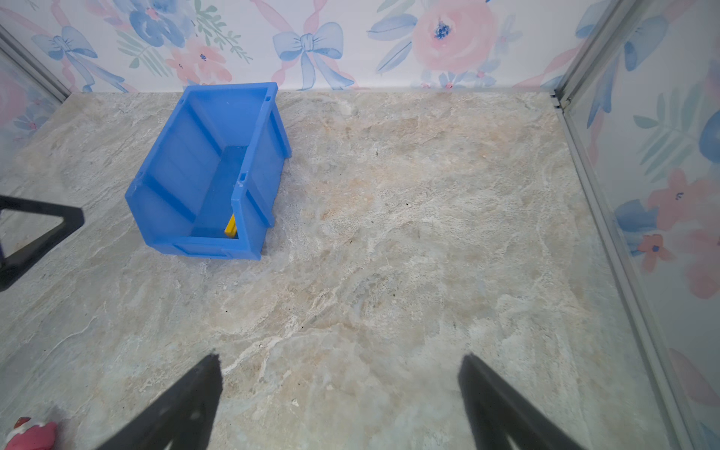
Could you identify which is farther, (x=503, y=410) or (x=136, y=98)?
(x=136, y=98)

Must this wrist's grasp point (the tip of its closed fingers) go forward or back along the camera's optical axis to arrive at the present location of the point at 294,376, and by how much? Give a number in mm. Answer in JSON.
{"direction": "forward", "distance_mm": 202}

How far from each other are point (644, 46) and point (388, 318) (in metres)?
0.518

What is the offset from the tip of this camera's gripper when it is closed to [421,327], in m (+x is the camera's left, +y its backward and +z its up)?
(-0.095, -0.213, -0.069)

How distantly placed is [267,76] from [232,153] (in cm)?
20.5

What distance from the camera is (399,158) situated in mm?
435

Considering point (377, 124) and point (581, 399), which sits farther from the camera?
point (377, 124)

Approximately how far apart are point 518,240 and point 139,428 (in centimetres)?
40.8

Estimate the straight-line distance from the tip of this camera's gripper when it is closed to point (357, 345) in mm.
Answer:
229

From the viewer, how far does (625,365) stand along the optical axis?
27.2 cm

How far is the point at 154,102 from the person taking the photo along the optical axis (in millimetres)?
574

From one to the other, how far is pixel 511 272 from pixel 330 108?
41.3 centimetres

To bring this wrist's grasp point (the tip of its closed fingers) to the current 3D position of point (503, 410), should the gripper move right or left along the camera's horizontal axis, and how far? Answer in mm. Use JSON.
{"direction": "right", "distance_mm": 46}

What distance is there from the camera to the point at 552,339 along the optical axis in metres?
0.289

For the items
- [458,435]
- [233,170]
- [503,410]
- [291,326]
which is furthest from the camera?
[233,170]

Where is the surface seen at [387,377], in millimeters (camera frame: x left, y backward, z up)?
(-49, -287, -165)

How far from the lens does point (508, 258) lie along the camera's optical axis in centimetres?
33.7

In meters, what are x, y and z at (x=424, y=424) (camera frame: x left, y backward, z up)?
(-0.084, -0.265, -0.198)

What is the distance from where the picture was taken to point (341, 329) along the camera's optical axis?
1.034 ft

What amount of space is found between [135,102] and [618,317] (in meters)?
0.924

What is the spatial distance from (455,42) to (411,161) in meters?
0.234

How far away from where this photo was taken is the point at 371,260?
35.4cm

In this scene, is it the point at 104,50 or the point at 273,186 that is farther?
the point at 104,50

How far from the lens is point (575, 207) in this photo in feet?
1.187

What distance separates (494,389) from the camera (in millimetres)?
75

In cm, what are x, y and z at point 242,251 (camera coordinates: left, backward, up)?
(12.9, -32.0, -3.4)

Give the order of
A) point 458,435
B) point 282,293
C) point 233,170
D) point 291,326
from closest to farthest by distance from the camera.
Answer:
point 458,435
point 291,326
point 282,293
point 233,170
